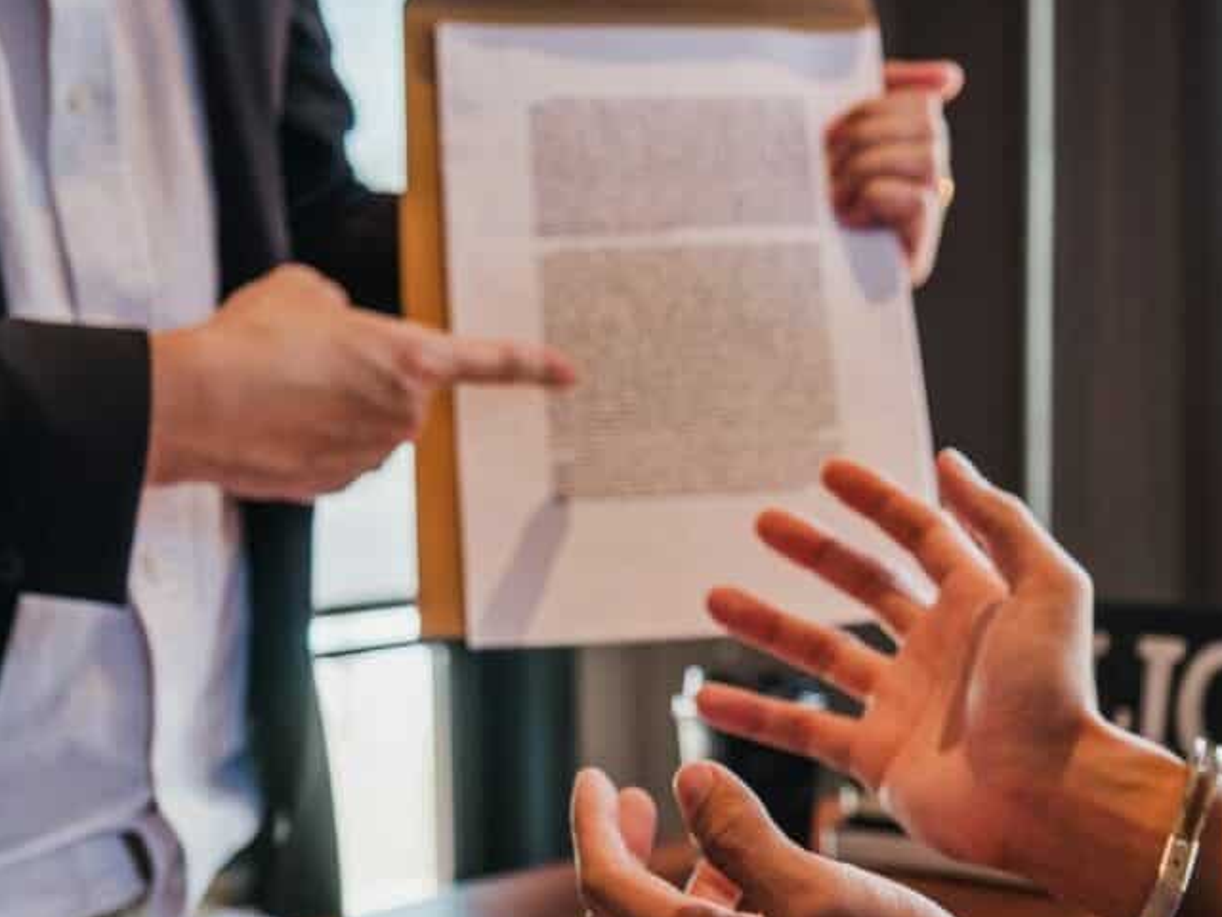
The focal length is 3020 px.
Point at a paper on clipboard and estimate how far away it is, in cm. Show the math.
Position in the image: (665, 316)
Endpoints: (659, 639), (665, 27)
Size in the image = √((665 - 659)² + (639 - 27)²) = 612 px
Physical size ≈ 29.2 cm
Depth = focal length · physical size / size in the image = 3020 · 29.2 / 612 = 144.1 cm
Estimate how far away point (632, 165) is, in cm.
144.3
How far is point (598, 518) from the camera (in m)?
1.429
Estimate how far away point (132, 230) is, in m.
1.403
